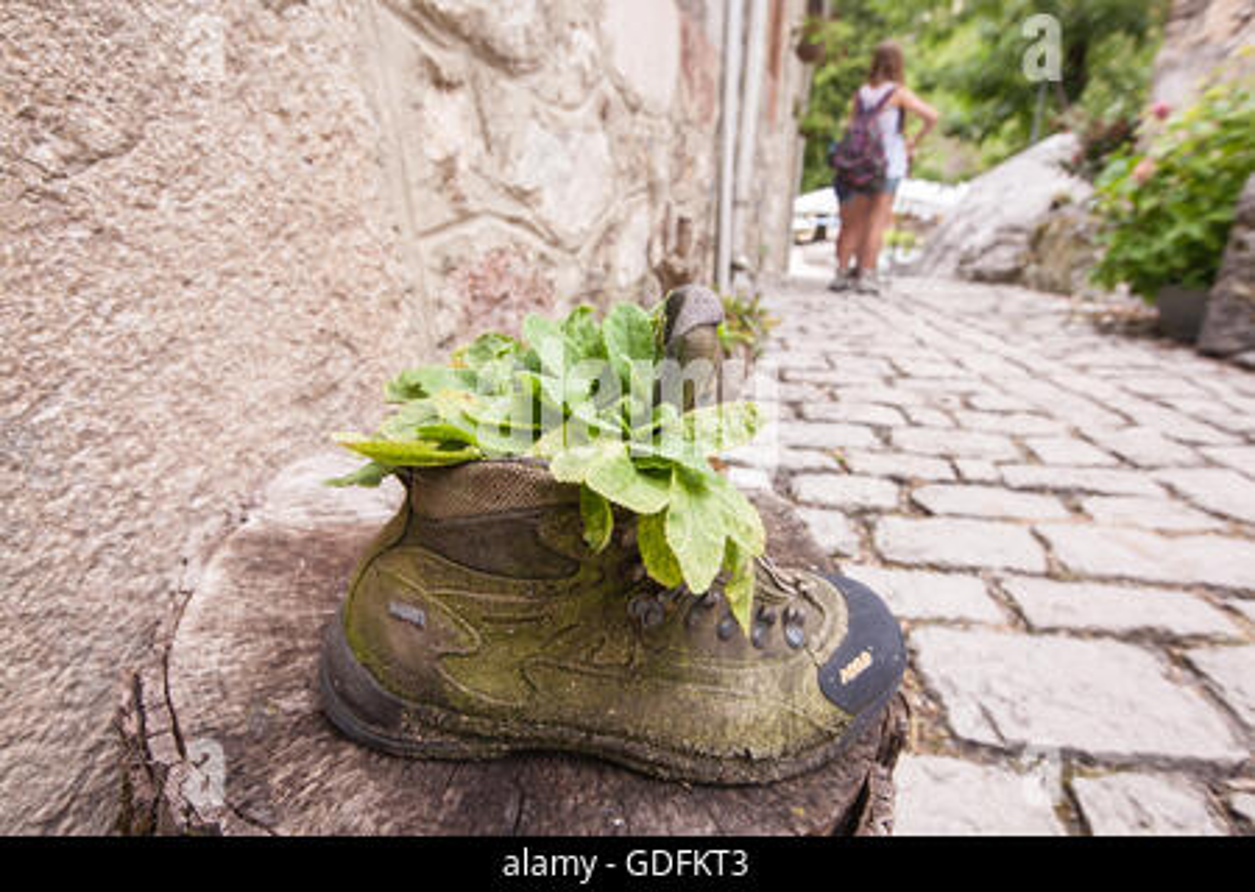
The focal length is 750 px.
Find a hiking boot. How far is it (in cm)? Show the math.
Pixel: (589, 645)
Endpoints: (344, 606), (891, 689)
Apparent size = √((891 − 344)² + (689 − 606)²) = 553 px
Real size ≈ 28.7 cm
Distance from the camera = focal length × real size / apparent size = 750 × 28.7 / 553 = 38.9 cm
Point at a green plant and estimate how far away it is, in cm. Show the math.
Pixel: (589, 439)
Endpoints: (405, 372), (757, 511)
Apparent size = √((757 − 405)² + (511 − 372)²) = 378 px
Real size ≈ 18.9 cm
Distance from the camera = focal length × real size / apparent size = 750 × 18.9 / 378 = 37.5 cm
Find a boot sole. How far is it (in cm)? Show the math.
Pixel: (508, 737)
Endpoints: (324, 703), (860, 737)
Apparent size = √((860 − 324)² + (737 − 703)²) = 537 px
Real size ≈ 27.6 cm
Distance from the camera = focal length × real size / apparent size = 750 × 27.6 / 537 = 38.5 cm
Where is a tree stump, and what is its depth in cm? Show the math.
Pixel: (319, 781)
Endpoints: (135, 670), (888, 798)
Apparent size = √((888 − 135)² + (798 − 670)²) = 764 px
Real size ≈ 38.7 cm
Distance from the camera = focal length × real size / apparent size = 750 × 38.7 / 764 = 38.0 cm
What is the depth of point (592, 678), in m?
0.387
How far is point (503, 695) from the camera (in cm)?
38.5
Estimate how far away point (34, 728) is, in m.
0.418
